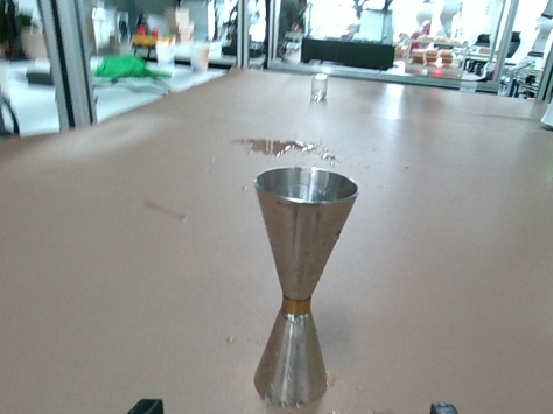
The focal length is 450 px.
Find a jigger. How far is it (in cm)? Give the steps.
Position in the image: (301, 286)
Edge pixels: (306, 168), (306, 406)
Size in pixels = 406 - 168 = 238 px
Physical size: about 12.7 cm
Distance from the camera = focal length * physical size / size in pixels = 450 * 12.7 / 238 = 24.0 cm
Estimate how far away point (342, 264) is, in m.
0.393
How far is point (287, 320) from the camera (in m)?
0.236
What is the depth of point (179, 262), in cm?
36.7
